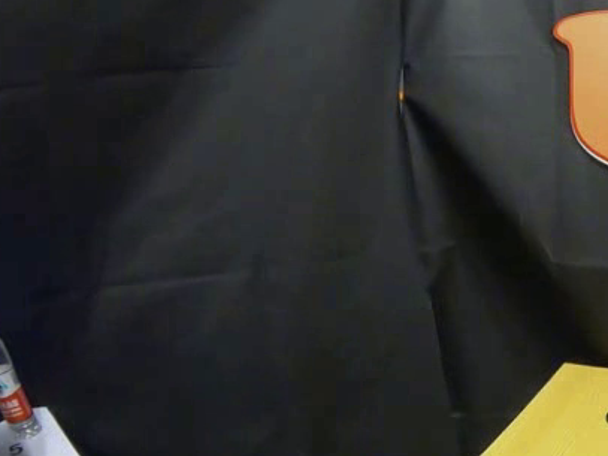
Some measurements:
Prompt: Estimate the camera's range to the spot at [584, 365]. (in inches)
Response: The camera's distance to the spot at [584, 365] comes out to 23.4 inches.

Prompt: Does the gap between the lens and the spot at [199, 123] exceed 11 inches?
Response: yes

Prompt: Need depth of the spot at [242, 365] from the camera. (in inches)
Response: Looking through the camera, the spot at [242, 365] is about 26.5 inches away.

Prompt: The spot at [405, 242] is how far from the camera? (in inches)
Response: The camera sees the spot at [405, 242] at a depth of 30.5 inches.

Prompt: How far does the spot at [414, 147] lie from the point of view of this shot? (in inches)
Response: Measured from the camera, the spot at [414, 147] is 30.8 inches away.

